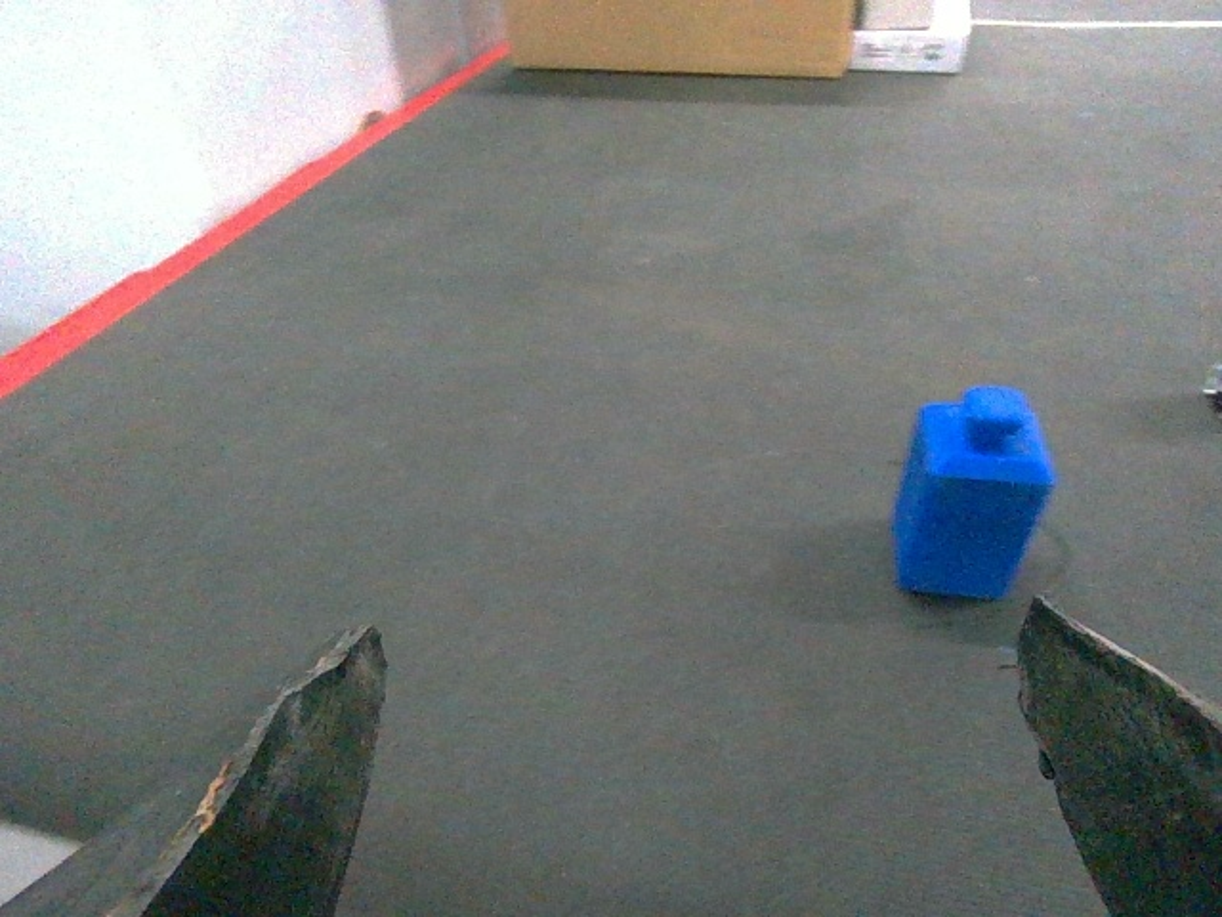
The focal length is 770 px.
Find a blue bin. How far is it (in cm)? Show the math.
Position in the image: (978, 482)
Edge pixels: (904, 475), (1041, 509)
Size in pixels = √((1041 − 904)² + (509 − 475)²) = 141 px
Actual size ≈ 5.5 cm
Depth = focal length × actual size ÷ size in pixels = 770 × 5.5 ÷ 141 = 30.0 cm
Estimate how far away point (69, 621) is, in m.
0.357
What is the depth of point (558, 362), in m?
0.506
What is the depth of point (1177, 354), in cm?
47.8
